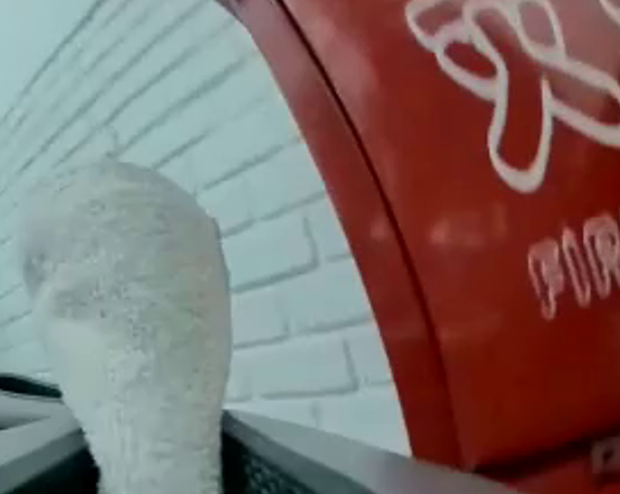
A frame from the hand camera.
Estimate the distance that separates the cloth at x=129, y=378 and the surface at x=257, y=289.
They're about 31.0 centimetres apart.
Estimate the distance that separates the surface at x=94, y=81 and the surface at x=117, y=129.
They're about 11.9 centimetres apart.
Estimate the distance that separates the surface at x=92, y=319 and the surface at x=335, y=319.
They're about 29.6 centimetres apart.
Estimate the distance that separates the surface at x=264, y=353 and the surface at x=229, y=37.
They're about 37.2 centimetres apart.
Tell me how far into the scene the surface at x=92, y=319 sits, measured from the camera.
Around 6.9 centimetres.
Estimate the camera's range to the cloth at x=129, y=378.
Depth: 6.6 centimetres.
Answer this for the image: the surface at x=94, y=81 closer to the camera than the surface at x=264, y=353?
nope
